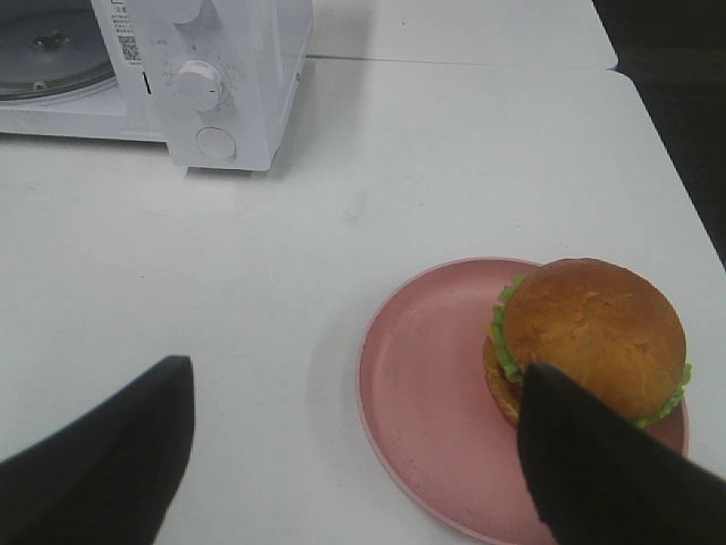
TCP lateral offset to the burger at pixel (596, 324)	12.0 cm to the right.
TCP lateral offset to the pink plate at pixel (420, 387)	4.3 cm to the right.
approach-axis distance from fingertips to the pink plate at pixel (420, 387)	22.2 cm.
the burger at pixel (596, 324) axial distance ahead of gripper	15.1 cm.
